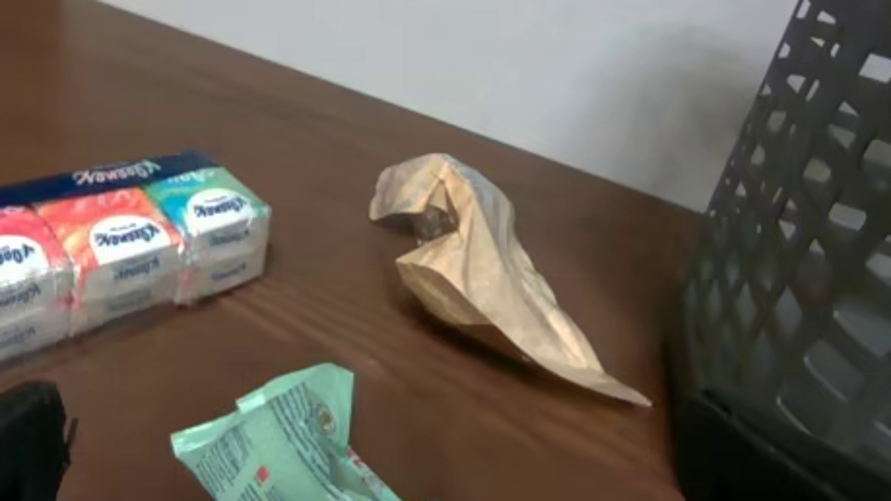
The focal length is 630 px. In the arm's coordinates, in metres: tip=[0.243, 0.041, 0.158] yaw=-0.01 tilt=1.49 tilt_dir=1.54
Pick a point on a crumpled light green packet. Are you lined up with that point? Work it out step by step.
Crumpled light green packet: at (311, 467)
Spot straight below the gripper: below the image
Error right in the image ≈ 0.009 m
Error up in the image ≈ 0.080 m
Image right, in the arm's axes = (cos(yaw), sin(yaw)) = (cos(-0.01), sin(-0.01)) = (1.000, -0.010)
Image up, in the arm's axes = (-sin(yaw), cos(yaw)) = (0.010, 1.000)
Move = error right * image right + error up * image up = 0.009 * (1.000, -0.010) + 0.080 * (0.010, 1.000) = (0.010, 0.080) m
Target = tip + move = (0.243, 0.041) + (0.010, 0.080) = (0.253, 0.121) m
Distance to move = sqrt(0.010^2 + 0.080^2) = 0.081 m
Lined up (within 0.02 m)? 0.081 >= 0.02, so no
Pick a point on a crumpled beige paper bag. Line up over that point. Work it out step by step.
Crumpled beige paper bag: at (484, 272)
Spot straight below the gripper: below the image
Error right in the image ≈ 0.095 m
Error up in the image ≈ 0.217 m
Image right, in the arm's axes = (cos(yaw), sin(yaw)) = (cos(-0.01), sin(-0.01)) = (1.000, -0.010)
Image up, in the arm's axes = (-sin(yaw), cos(yaw)) = (0.010, 1.000)
Move = error right * image right + error up * image up = 0.095 * (1.000, -0.010) + 0.217 * (0.010, 1.000) = (0.097, 0.216) m
Target = tip + move = (0.243, 0.041) + (0.097, 0.216) = (0.340, 0.257) m
Distance to move = sqrt(0.097^2 + 0.216^2) = 0.237 m
Lined up to begin with (within 0.02 m)? 0.237 >= 0.02, so no
